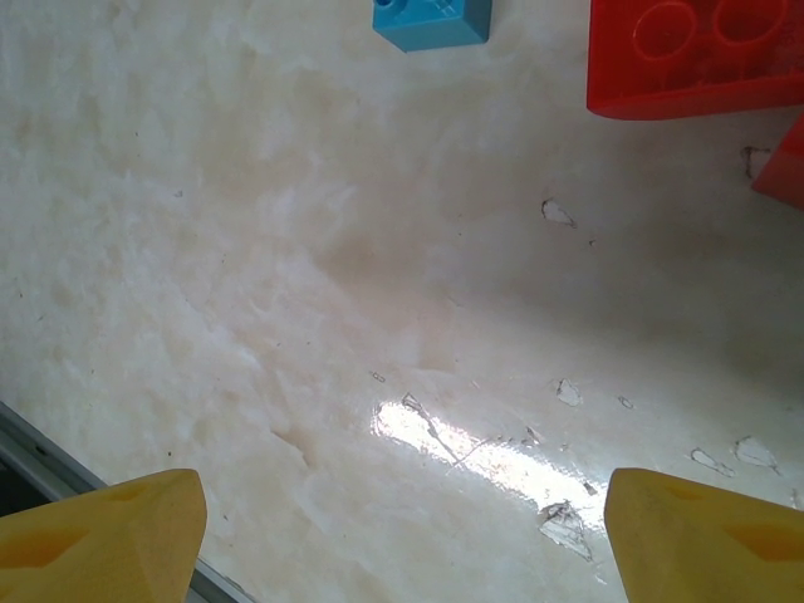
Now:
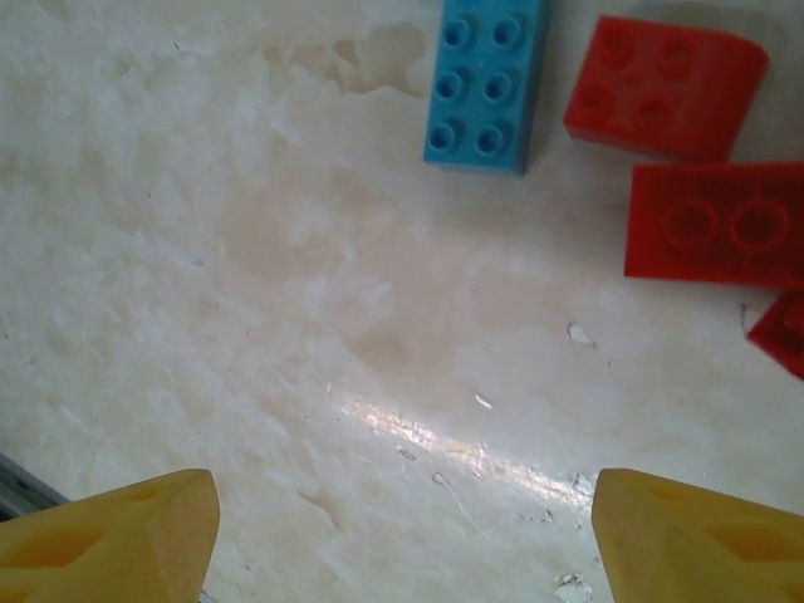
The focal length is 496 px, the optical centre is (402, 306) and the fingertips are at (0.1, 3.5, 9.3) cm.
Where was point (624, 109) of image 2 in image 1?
out of view
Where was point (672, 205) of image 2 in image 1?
[641, 13]
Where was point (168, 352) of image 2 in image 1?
[153, 291]
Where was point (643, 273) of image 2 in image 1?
[611, 100]
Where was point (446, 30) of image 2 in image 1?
out of view
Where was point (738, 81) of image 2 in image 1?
out of view
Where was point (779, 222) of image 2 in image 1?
[774, 13]
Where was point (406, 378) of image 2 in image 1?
[373, 289]
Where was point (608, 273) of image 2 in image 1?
[584, 134]
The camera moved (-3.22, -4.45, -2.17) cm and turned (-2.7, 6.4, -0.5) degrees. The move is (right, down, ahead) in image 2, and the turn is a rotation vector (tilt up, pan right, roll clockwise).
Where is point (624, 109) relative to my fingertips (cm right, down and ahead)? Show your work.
In image 1: out of view, so can't triangulate
Depth by eye ≈ 14.1 cm
Right of the camera = (x - centre x) × depth / focal length = (624 - 402) × 14.1 / 496 = 6.3 cm
Down from the camera = (y - centre y) × depth / focal length = (109 - 306) × 14.1 / 496 = -5.6 cm
Offset = (right, down, depth) - fingertips = (6.3, -5.6, 14.1) - (0.1, 3.5, 9.3) = (6.2, -9.1, 4.8) cm
Would closing now pinch that exact spot? no
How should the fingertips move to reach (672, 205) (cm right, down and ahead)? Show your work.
In image 1: (641, 13)
Lens distortion: small
Without the rotation = (641, 13) rotated by (2.7, -6.4, 0.5) degrees = (584, -3)
Parallax in y = -3 - 205 = -208 px
Pixels from centre = -3 - 306 = -309 px
Depth = (focal length × move down - pixels from centre × move ahead) / parallax = (496 × (-4.45) - (-309) × (-2.17)) / (-208) = (-2207.2 - 670.53) / (-208) = -2877.73 / (-208) = 13.8 cm
Right of the camera = (x - centre x) × depth / focal length = (672 - 402) × 13.8 / 496 = 7.5 cm
Down from the camera = (y - centre y) × depth / focal length = (205 - 306) × 13.8 / 496 = -2.8 cm
Offset = (right, down, depth) - fingertips = (7.5, -2.8, 13.8) - (0.1, 3.5, 9.3) = (7.4, -6.3, 4.5) cm
Would closing now pinch that exact spot? no
